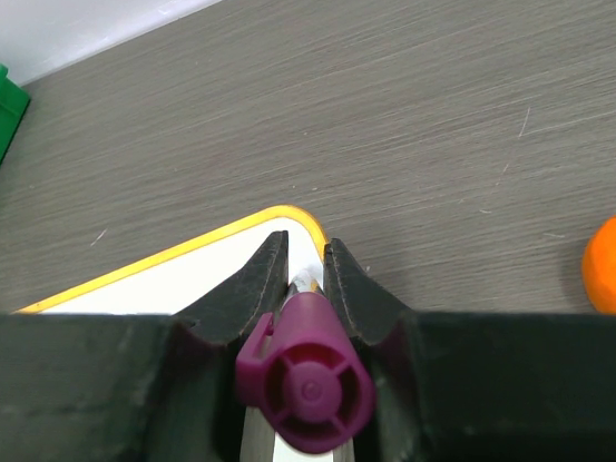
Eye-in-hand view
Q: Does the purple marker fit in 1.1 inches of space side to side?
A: yes
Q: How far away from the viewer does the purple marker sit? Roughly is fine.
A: about 2 inches
